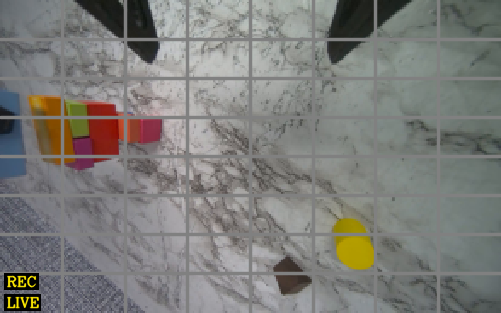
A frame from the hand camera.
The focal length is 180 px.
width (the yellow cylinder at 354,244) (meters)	0.030
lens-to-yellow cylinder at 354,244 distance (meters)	0.152
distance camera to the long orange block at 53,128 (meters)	0.156
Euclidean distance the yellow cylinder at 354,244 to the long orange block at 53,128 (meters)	0.281
